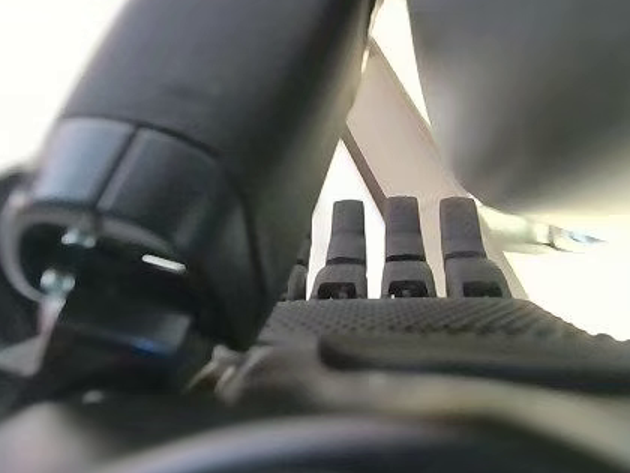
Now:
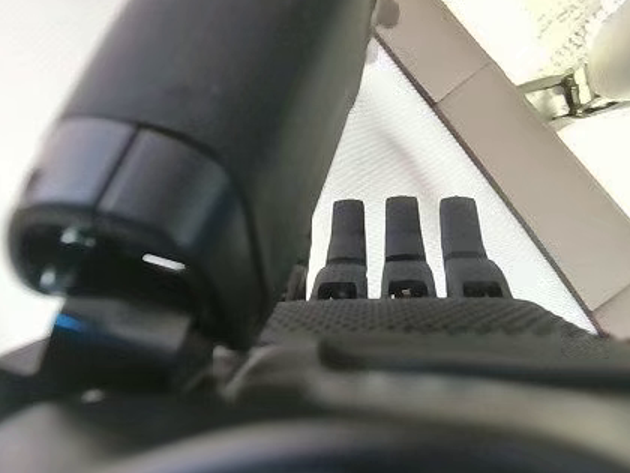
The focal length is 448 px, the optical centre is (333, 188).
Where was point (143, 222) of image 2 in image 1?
on the gripper
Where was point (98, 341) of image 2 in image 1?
on the gripper
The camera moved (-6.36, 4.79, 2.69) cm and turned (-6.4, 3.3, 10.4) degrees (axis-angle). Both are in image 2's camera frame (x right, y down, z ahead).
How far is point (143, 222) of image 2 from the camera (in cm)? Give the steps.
In image 1: it moves with the camera, so can't triangulate
Depth by eye ≈ 5.0 cm
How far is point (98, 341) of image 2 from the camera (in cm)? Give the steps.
In image 1: it moves with the camera, so can't triangulate
Depth by eye ≈ 5.2 cm
